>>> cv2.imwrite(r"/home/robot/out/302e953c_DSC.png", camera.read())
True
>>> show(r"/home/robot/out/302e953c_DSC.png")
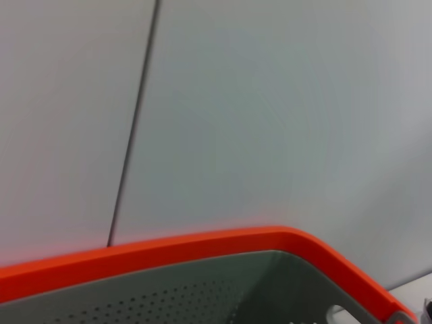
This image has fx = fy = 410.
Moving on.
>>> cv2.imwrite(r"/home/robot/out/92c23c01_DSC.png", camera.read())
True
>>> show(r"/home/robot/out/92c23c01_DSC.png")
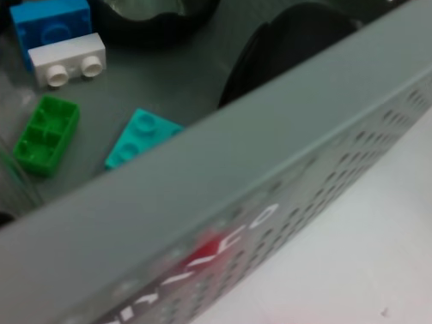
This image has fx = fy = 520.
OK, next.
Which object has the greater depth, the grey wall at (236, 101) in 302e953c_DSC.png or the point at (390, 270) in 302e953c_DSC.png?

point at (390, 270) in 302e953c_DSC.png

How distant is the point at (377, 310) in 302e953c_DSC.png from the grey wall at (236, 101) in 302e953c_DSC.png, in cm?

21.7

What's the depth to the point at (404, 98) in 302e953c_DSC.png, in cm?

43.8

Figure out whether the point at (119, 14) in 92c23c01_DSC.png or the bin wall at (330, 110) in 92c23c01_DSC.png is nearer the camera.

bin wall at (330, 110) in 92c23c01_DSC.png

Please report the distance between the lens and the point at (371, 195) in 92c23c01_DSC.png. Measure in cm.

24.1

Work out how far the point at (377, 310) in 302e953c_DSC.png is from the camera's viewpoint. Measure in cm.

35.5

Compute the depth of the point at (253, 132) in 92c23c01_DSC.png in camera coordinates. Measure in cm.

6.0

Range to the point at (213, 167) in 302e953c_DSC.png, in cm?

33.0

